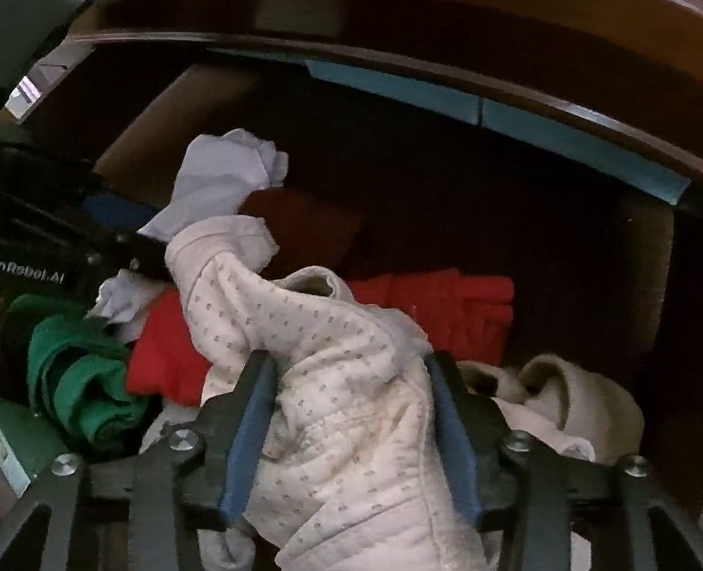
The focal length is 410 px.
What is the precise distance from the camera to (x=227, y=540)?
11.9cm

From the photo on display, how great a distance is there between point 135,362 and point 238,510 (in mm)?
110

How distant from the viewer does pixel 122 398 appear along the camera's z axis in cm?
15.5

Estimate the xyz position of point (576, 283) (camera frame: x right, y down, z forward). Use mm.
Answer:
(108, 0, 176)

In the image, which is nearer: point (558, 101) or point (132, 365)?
point (558, 101)

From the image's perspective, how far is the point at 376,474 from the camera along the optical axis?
89 mm

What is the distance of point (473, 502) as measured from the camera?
0.07 metres

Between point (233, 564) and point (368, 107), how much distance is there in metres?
0.26

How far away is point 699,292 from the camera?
0.13m

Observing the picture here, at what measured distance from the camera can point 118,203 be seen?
0.586 feet

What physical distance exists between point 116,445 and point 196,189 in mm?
134

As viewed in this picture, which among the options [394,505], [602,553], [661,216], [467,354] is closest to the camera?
[602,553]

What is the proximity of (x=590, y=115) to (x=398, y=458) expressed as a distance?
0.350 ft

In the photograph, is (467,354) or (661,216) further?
(661,216)

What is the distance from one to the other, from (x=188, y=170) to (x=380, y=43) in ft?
0.44

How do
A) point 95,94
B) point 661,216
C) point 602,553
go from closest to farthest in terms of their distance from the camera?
point 602,553 → point 661,216 → point 95,94

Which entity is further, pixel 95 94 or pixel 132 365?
pixel 95 94

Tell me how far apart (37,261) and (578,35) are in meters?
0.16

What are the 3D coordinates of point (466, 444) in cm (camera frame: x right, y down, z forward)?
(2.5, 3.4, 8.1)

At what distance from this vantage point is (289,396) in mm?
103

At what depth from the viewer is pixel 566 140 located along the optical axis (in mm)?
200

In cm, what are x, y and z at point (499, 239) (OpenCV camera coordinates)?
(7.3, -2.2, 19.4)

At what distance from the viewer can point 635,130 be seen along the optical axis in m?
0.09
